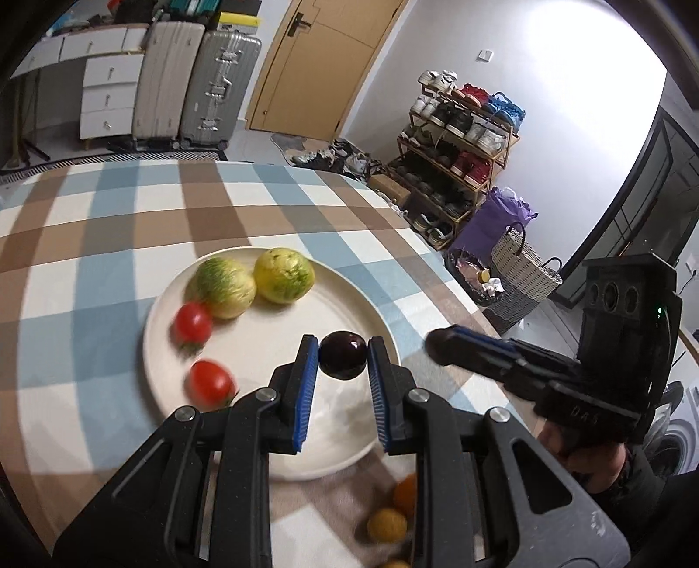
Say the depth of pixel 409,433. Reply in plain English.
It's roughly 6.9cm from the lens.
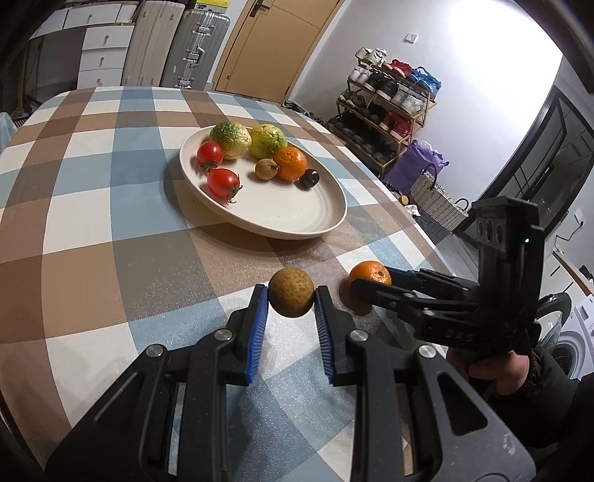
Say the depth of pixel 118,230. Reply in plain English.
It's roughly 14.2cm from the lens.
